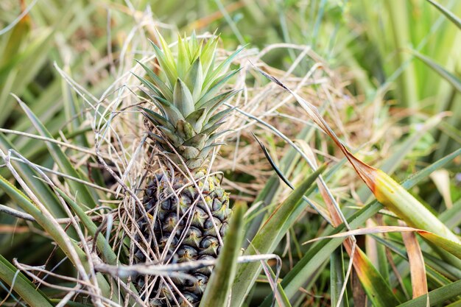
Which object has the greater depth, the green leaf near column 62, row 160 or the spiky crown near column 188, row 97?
Probably the green leaf.
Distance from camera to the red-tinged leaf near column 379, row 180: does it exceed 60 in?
No.
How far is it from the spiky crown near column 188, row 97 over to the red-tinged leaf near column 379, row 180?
About 23.9 cm.
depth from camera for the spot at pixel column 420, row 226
Looks like 75.0 cm.
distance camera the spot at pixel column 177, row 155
72.4 cm from the camera.
